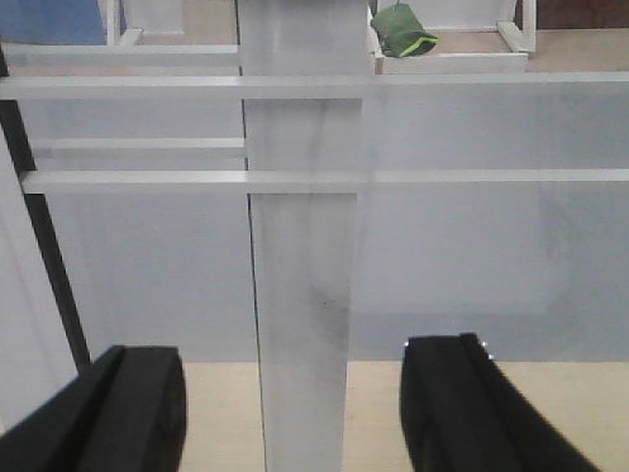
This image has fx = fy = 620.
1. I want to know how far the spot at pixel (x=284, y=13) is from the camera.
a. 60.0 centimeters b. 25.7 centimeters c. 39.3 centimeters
c. 39.3 centimeters
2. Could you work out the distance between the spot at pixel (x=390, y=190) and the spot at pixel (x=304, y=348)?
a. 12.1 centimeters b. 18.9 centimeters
b. 18.9 centimeters
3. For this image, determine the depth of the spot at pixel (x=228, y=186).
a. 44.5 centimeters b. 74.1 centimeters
a. 44.5 centimeters
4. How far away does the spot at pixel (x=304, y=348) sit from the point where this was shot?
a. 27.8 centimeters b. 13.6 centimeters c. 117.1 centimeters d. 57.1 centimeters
d. 57.1 centimeters
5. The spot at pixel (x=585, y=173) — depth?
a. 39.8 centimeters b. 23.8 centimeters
a. 39.8 centimeters
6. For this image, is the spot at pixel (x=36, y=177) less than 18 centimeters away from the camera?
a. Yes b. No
b. No
